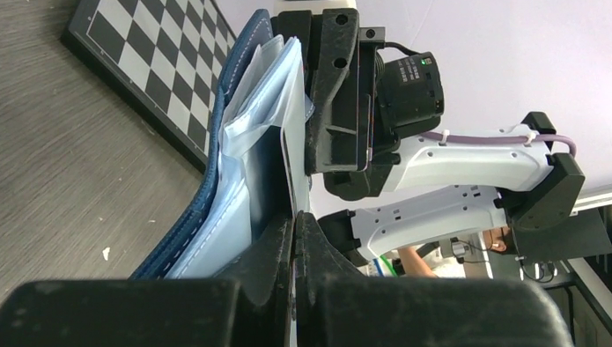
Please report the distance between the lens and the spot at [585, 232]. (in inches) -> Close to 38.7 inches.
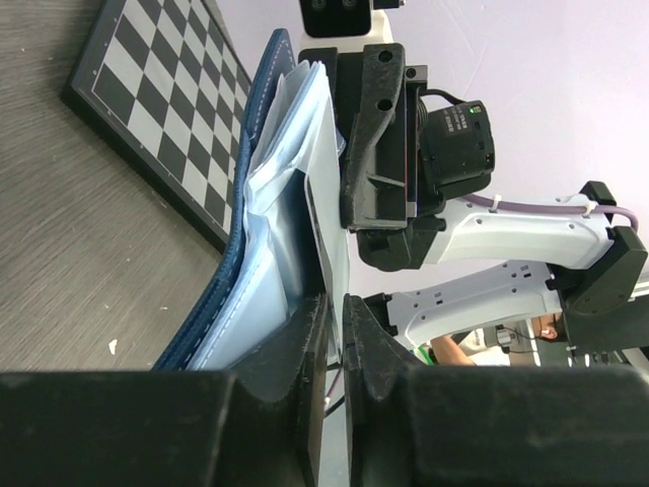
Please report the distance between the lens and the spot at [415, 125]. (in inches) -> Close to 10.1 inches.
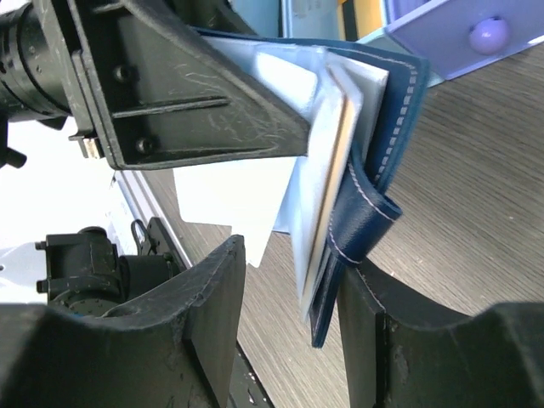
Please report the distance between the lens and the spot at [335, 284]. (in inches) -> Close to 4.7 inches.
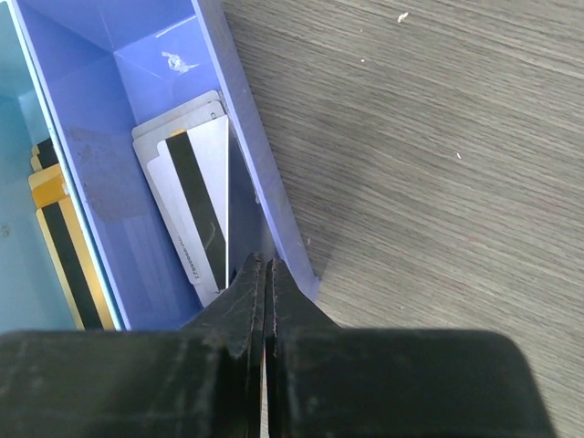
Please report the distance between the lens and the spot at [462, 37]. (in inches) -> Close to 7.9 inches.
